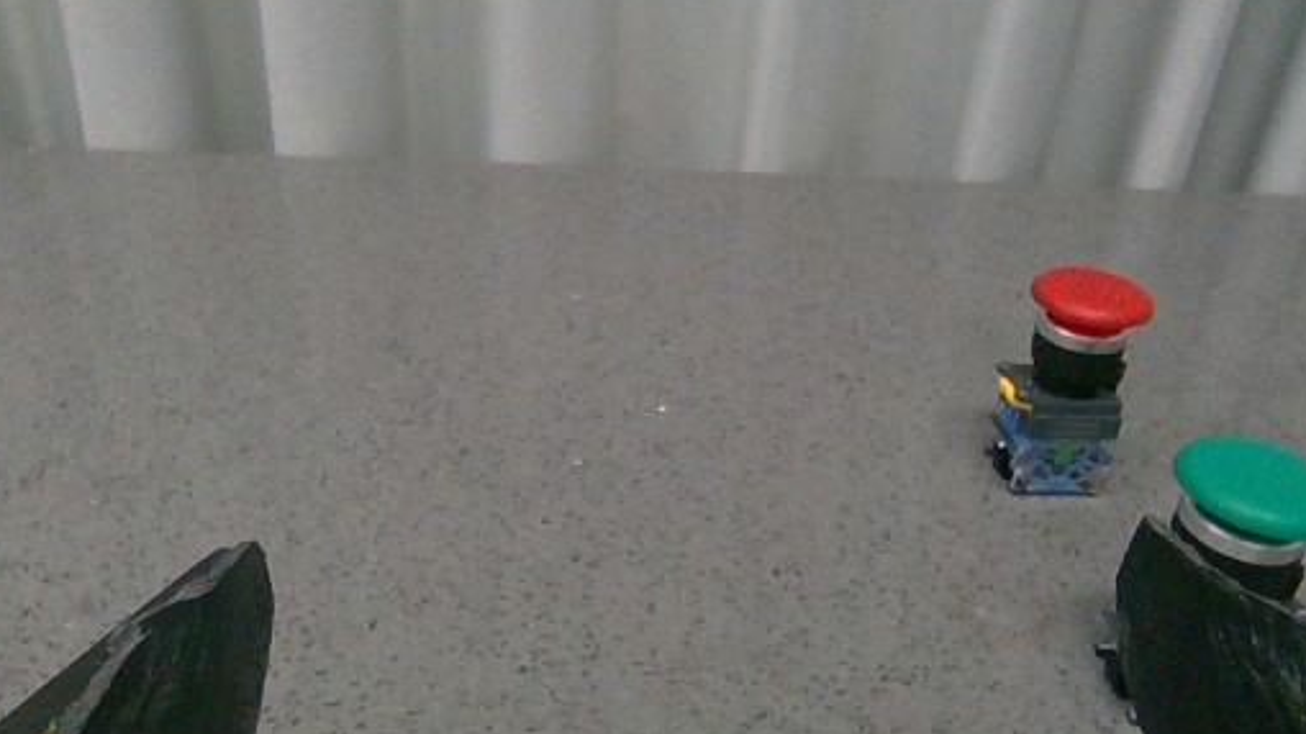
Width of the red-capped button located at [1099, 304] please. Give it in centimetres. Return JSON.
Answer:
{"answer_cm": 3.7}
